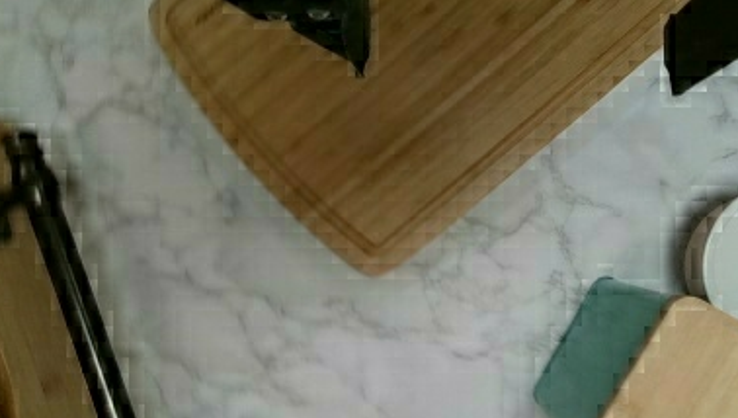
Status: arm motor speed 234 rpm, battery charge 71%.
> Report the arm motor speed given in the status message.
234 rpm
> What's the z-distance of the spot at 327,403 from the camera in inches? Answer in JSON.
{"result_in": 19.1}
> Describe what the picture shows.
A wooden board with a grooved edge lies on a marbled white-grey surface, with dark gripper parts at the top, a black bar on the left, and teal, pale wooden and white objects at the lower right.
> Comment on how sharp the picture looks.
It is somewhat soft and blurry, with blocky compression marks.
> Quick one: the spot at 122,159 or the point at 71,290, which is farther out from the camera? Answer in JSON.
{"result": "spot at 122,159"}
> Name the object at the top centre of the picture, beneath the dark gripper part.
It is a wooden cutting board with a groove near its edge.
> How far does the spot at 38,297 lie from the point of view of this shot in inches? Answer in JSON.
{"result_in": 18.0}
